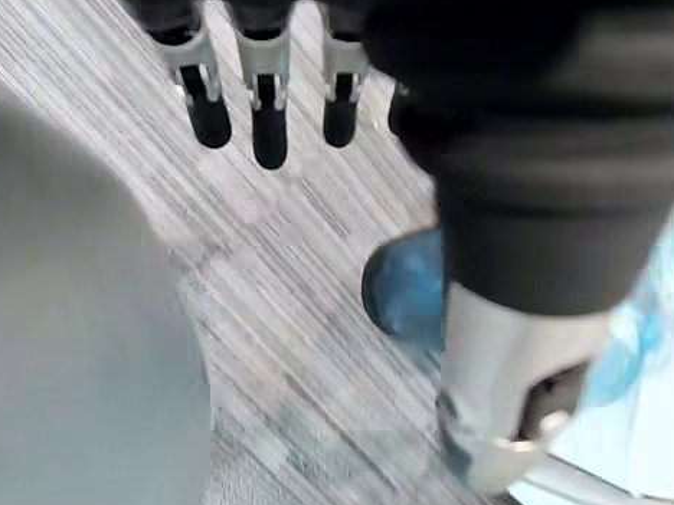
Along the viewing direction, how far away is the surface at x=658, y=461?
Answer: Looks like 0.468 m.
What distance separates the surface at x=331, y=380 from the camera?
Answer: The depth is 0.636 m.
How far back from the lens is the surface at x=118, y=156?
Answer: Approximately 0.513 m.
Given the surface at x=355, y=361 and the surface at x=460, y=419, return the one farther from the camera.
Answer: The surface at x=355, y=361, by depth.
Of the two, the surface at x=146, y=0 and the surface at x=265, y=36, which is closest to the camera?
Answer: The nearer one is the surface at x=146, y=0.
